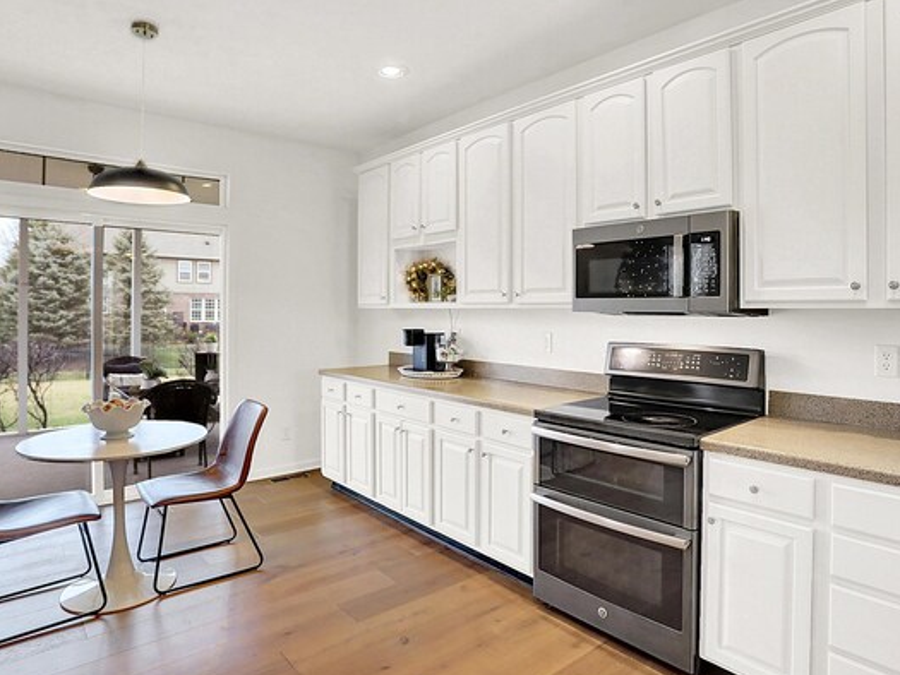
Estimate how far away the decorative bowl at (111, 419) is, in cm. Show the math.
Edges: (83, 408), (148, 406)
True size ≈ 31.4 cm
Size in the image = √((148 − 83)² + (408 − 406)²) = 65 px
Focal length ≈ 580 px
Depth = focal length × true size ÷ size in the image = 580 × 31.4 ÷ 65 = 280.2 cm
